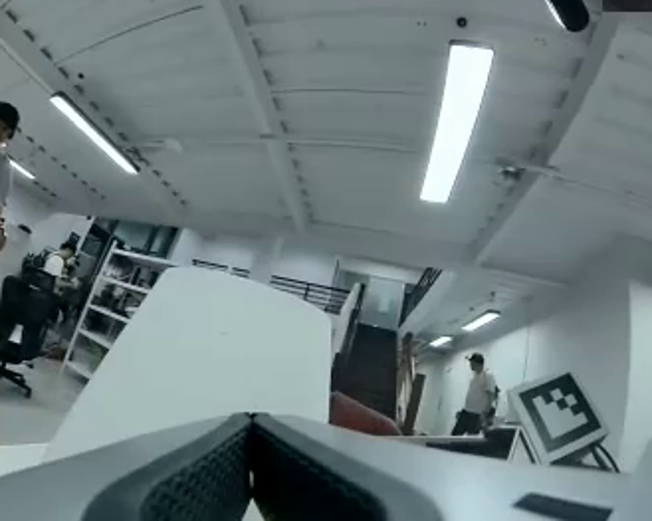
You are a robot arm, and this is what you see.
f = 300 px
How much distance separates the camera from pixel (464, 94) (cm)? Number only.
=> 141.2
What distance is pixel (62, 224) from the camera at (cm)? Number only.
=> 409.7
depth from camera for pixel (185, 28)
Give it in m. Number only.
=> 1.626
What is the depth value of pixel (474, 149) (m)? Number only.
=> 2.253
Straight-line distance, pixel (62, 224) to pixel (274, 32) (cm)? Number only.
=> 518.0
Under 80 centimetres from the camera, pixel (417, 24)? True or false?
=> False
